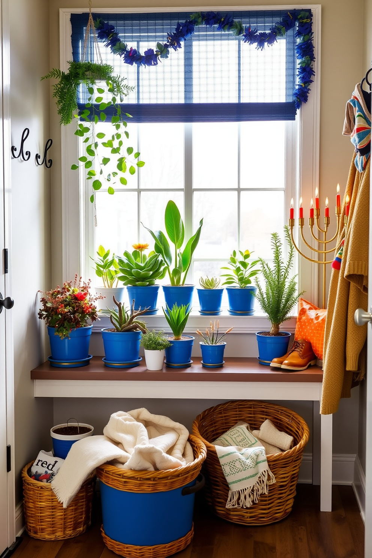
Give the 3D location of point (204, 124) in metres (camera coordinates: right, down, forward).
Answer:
(0.11, -0.89, 2.93)

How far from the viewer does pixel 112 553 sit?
7.02ft

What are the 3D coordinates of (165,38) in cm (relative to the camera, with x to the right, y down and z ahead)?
(-11, -133, 279)

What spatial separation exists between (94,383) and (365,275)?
54.3 inches

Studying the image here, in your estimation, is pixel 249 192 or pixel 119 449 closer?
pixel 119 449

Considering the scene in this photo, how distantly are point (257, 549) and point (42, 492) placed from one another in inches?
37.5

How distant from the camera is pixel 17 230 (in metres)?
2.33

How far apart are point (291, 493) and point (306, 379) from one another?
538mm

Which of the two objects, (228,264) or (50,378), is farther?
(228,264)

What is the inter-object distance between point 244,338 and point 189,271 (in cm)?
50

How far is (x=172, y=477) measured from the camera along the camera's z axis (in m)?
2.04

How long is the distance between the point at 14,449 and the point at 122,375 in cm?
58

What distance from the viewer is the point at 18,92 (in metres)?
2.33

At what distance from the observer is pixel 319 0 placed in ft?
8.89

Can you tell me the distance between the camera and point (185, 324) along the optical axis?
102 inches

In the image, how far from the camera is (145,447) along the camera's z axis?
201 cm

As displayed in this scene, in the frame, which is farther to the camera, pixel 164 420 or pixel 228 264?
pixel 228 264

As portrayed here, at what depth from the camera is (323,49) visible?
271cm

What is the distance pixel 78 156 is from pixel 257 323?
137 cm

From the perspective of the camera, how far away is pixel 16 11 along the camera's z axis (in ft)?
7.59

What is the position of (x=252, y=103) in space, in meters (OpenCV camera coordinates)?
(0.36, -0.96, 2.78)
